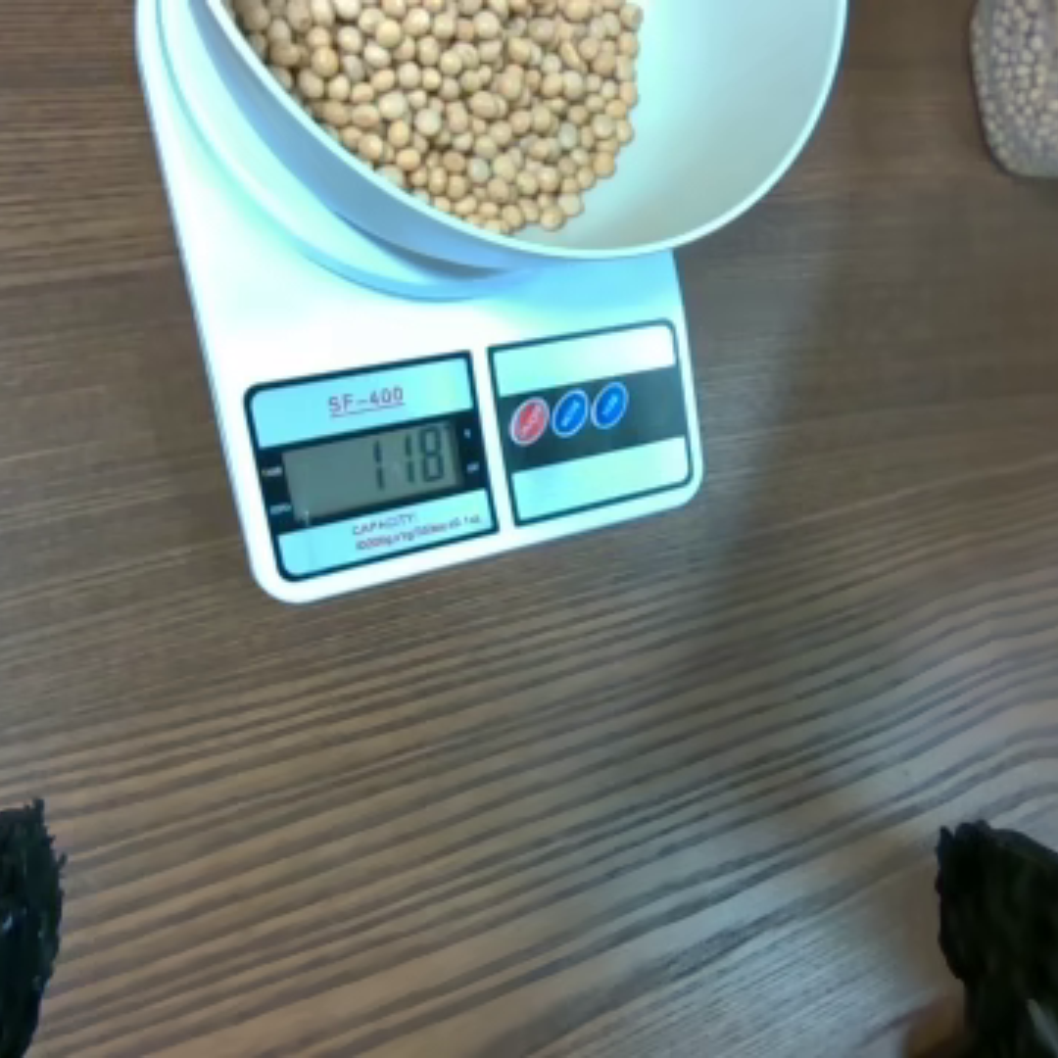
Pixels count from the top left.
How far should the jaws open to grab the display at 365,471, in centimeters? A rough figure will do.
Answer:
The display at 365,471: about 2 centimeters.
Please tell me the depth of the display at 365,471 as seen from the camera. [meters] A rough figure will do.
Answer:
0.27 meters, roughly.
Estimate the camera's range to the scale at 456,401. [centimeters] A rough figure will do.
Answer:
Estimated at 28 centimeters.
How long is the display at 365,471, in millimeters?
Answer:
Around 50 millimeters, longest side.
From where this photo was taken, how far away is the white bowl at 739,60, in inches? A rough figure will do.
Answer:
It's about 10 inches away.
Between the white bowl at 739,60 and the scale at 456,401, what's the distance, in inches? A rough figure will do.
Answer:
Roughly 5 inches in a straight line.
